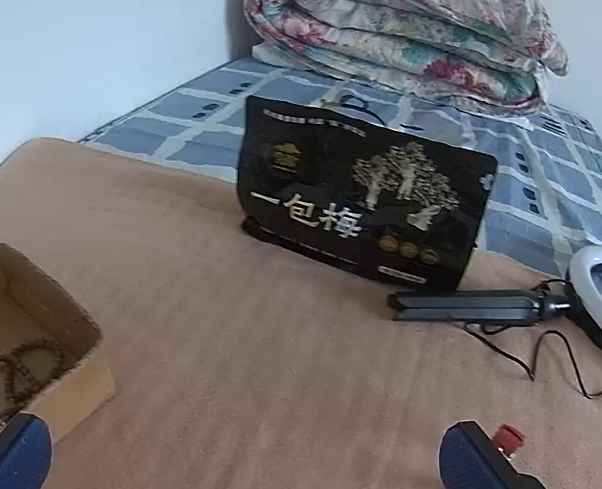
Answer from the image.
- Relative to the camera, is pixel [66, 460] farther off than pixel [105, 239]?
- No.
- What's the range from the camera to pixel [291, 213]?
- 0.452 m or so.
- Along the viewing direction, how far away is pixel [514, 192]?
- Looks like 0.715 m.
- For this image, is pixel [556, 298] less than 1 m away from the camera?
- Yes.
